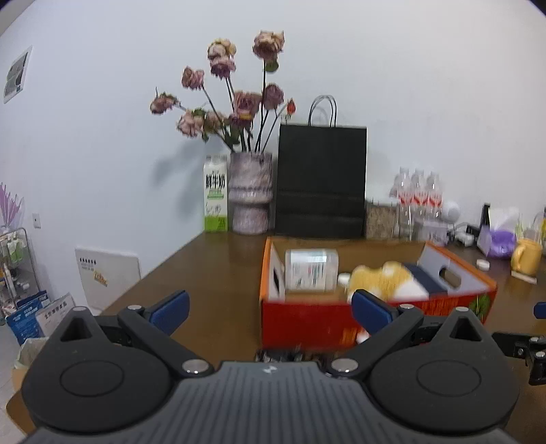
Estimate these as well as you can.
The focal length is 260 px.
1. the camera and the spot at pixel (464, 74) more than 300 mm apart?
Yes
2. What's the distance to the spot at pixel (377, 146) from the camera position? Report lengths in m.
0.761 m
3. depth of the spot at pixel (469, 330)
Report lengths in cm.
6.9 cm
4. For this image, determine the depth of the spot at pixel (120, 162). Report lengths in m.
0.879 m
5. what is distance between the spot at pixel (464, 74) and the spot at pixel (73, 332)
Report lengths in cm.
118.8 cm
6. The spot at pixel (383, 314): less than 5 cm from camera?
No
